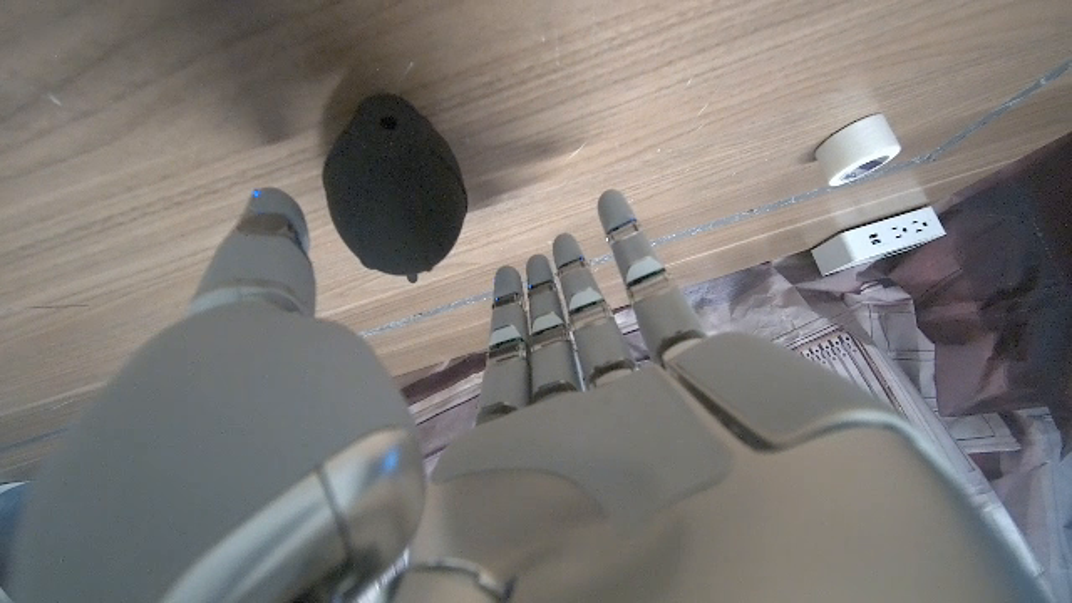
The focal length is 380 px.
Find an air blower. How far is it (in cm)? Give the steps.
Pixel: (394, 186)
Edge pixels: (339, 234), (446, 143)
Apparent span = √((446 − 339)² + (234 − 143)²) = 140 px
Physical span ≈ 5.0 cm
Depth = focal length × physical span ÷ apparent span = 380 × 5.0 ÷ 140 = 13.6 cm
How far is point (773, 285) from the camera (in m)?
0.607
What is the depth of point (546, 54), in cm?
13.9
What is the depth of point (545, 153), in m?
0.192
